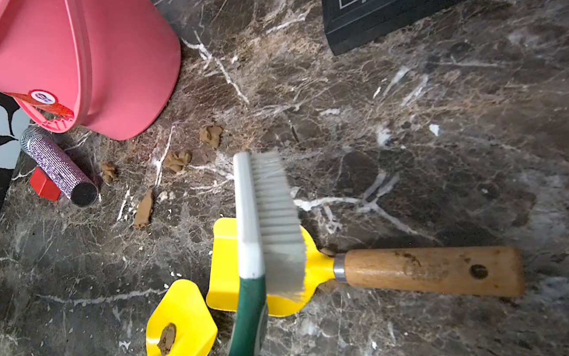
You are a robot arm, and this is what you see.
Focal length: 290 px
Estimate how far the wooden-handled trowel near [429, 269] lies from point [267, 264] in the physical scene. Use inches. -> 3.8 in
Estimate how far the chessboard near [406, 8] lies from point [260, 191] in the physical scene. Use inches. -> 7.0 in
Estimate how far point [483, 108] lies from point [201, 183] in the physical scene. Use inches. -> 8.8 in
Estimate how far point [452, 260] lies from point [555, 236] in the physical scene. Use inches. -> 2.3 in
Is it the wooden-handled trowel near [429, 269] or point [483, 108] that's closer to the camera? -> The wooden-handled trowel near [429, 269] sits closer.
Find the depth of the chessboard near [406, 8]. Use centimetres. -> The chessboard near [406, 8] sits about 23.9 cm away.
